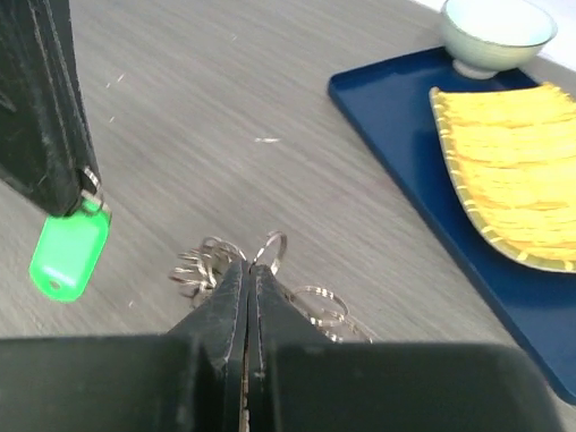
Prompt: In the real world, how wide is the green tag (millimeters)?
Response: Roughly 22mm

